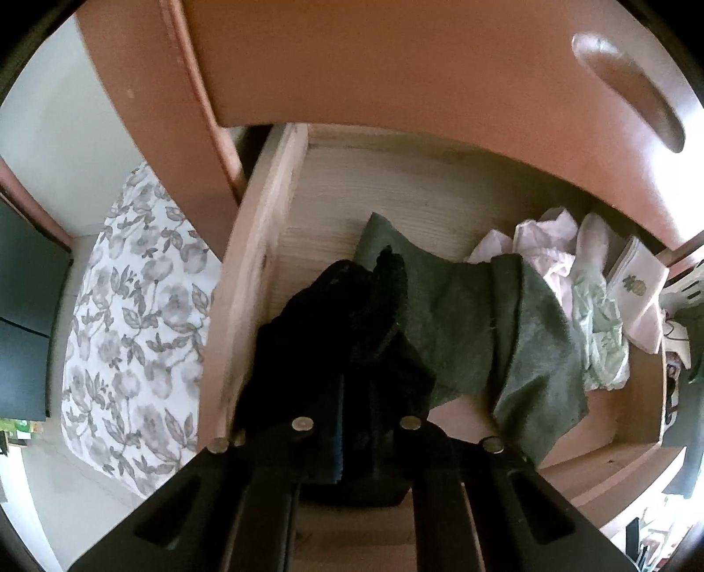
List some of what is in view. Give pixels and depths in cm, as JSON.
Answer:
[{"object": "grey-green cloth", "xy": [467, 317], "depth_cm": 16.1}, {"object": "open drawer", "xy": [247, 282], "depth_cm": 12.3}, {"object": "black garment", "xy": [335, 335], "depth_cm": 13.5}]

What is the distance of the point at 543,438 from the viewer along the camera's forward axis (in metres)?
0.133

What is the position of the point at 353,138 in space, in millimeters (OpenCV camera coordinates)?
(2, -148, 212)

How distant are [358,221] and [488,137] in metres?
0.120

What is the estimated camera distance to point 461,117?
0.280 ft

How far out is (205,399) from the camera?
9.5cm

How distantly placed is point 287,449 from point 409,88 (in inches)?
5.07

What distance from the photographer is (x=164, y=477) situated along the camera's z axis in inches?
10.43

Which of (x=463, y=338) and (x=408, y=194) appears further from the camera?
(x=408, y=194)

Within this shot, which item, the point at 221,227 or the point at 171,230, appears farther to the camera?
the point at 171,230

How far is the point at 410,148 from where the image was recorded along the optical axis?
0.707 feet

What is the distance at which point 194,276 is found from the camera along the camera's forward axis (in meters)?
0.360

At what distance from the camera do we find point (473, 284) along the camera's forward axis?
0.167 metres

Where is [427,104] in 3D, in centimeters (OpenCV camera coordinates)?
(3.1, -7.9, 8.3)

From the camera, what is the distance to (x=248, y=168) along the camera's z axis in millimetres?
139

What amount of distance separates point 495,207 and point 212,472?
26.5 centimetres

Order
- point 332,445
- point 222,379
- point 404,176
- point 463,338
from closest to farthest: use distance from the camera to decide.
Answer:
point 332,445
point 222,379
point 463,338
point 404,176

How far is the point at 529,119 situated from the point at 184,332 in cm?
42.4
